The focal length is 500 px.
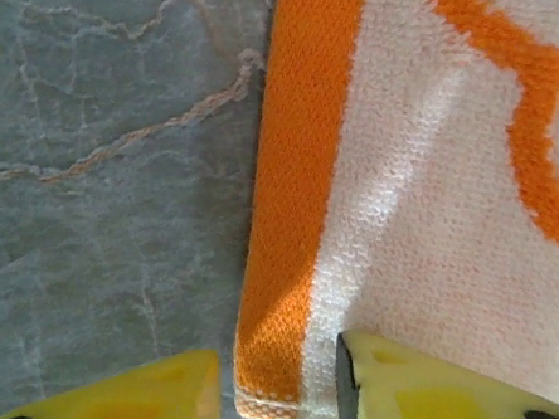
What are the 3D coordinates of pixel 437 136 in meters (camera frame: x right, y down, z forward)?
(0.027, -0.013, 0.084)

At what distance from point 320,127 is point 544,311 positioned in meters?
0.05

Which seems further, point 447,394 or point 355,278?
point 355,278

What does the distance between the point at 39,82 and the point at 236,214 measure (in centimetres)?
4.2

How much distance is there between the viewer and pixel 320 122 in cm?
8.7

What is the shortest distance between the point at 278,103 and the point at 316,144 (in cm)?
1.0

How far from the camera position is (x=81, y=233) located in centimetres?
8.9

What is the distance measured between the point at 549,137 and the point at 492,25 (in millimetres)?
21

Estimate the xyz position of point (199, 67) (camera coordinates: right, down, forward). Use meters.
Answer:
(-0.014, -0.026, 0.087)

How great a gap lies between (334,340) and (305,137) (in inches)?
1.49

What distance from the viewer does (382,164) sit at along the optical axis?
87 millimetres

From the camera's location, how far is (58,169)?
0.08 meters

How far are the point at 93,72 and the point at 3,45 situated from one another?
1.4 centimetres

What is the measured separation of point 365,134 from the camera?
0.09 meters

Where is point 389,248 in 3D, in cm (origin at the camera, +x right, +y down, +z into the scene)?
(2.0, 0.7, 9.0)

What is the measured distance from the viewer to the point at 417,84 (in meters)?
0.08

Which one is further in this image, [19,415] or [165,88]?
[165,88]

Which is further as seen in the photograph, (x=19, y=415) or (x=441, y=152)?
(x=441, y=152)

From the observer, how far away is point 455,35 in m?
0.08

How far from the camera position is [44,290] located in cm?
9.0

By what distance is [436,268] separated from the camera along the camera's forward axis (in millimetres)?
90
